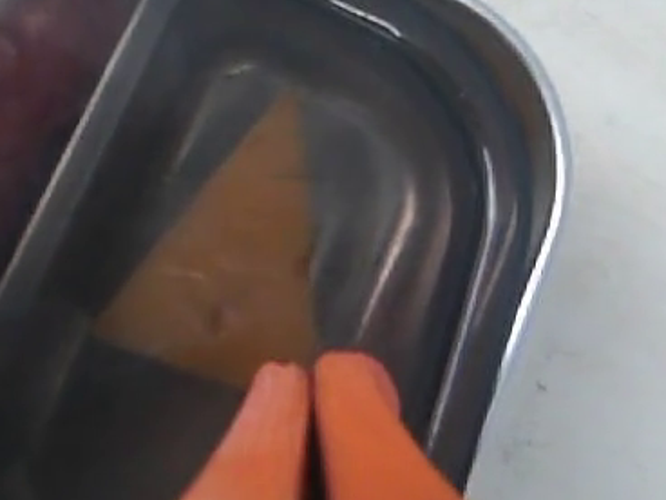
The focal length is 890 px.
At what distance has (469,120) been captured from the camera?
7.53 inches

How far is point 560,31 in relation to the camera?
233 mm

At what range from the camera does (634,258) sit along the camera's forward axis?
0.773ft

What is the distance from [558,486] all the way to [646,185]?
0.08 meters

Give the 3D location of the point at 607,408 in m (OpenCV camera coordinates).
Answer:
(0.069, 0.040, 0.233)

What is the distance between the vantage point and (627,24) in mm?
237

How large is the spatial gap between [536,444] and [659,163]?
8.0 cm

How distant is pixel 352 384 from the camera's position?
0.352ft

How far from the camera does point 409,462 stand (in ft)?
0.30

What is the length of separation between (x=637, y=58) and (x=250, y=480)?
7.45 inches

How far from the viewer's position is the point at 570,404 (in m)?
0.23

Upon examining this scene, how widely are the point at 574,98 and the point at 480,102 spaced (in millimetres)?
57

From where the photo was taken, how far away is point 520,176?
18.6 centimetres

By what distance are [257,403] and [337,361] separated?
0.053 feet

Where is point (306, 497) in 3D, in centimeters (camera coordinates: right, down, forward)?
(-0.3, 2.6, 9.7)

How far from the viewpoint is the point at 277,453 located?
92 millimetres

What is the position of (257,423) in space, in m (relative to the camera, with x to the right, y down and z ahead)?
(-0.008, 0.019, 0.098)

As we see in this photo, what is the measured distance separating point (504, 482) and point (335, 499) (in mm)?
152
